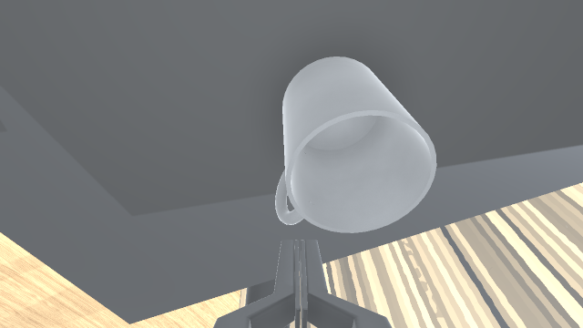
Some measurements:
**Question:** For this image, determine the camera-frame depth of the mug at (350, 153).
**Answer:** 286mm

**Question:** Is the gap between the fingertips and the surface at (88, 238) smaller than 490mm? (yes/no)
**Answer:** yes

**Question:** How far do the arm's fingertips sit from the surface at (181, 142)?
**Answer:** 209mm

